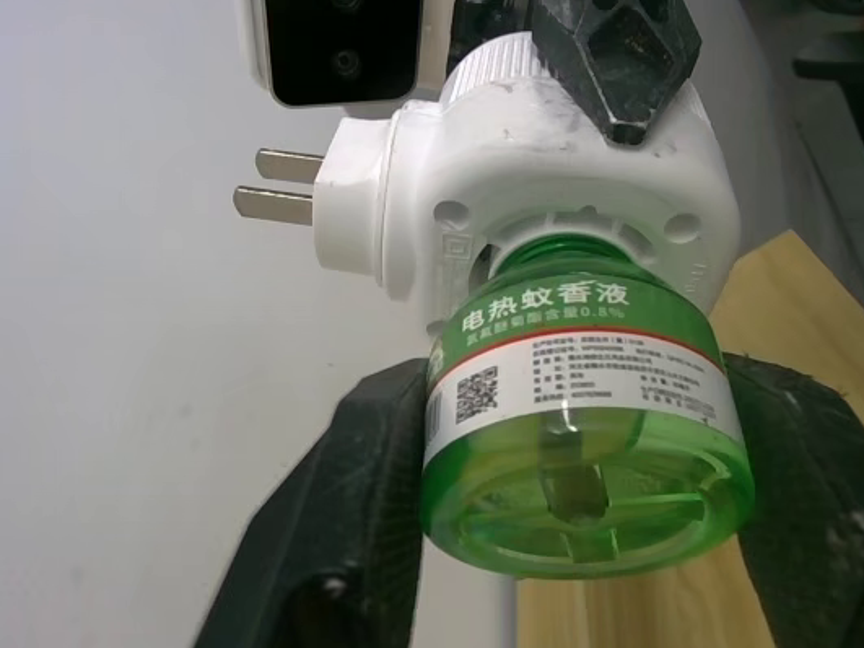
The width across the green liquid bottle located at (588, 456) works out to 3.6 cm.
